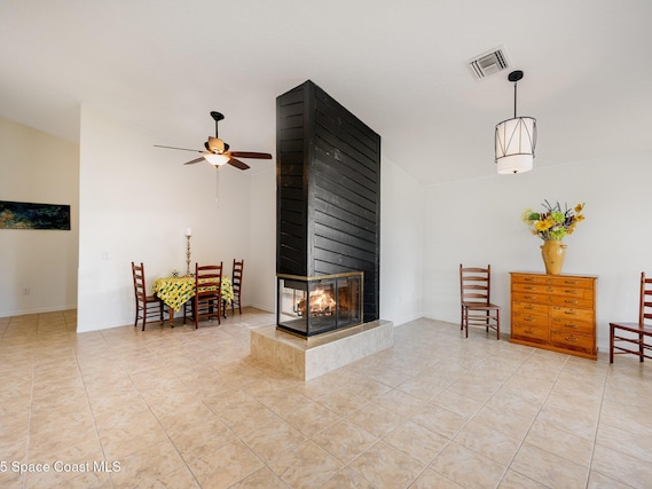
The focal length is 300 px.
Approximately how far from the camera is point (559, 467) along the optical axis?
1741 millimetres

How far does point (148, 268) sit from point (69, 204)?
2.37 metres

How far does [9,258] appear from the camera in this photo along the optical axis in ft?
17.5

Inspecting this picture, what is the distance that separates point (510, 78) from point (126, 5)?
3.33 metres

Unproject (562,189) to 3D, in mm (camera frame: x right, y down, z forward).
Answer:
(3300, -767, 4055)

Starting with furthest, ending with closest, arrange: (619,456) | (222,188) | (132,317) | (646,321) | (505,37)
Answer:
(222,188) > (132,317) > (646,321) > (505,37) > (619,456)

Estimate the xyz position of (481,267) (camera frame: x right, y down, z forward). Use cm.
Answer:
(259, 38, 485)

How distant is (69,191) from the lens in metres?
5.82

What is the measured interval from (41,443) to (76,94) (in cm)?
437

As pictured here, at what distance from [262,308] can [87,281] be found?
9.46 ft

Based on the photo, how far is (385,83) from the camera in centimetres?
296

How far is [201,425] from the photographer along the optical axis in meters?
2.17

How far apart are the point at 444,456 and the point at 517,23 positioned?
2.99 metres

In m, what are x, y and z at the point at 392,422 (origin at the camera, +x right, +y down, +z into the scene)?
(0.50, 1.33, 2.21)

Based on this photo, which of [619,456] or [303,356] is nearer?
[619,456]

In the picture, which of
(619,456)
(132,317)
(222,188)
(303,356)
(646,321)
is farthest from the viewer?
(222,188)

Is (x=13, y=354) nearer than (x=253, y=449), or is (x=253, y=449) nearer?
(x=253, y=449)

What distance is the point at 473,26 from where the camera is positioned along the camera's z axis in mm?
2165

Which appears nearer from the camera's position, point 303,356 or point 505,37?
point 505,37

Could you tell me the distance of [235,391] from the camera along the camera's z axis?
2.68m

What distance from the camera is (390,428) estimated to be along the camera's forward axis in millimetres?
2120

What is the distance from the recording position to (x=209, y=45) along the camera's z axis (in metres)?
2.75

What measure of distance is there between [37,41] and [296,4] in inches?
117
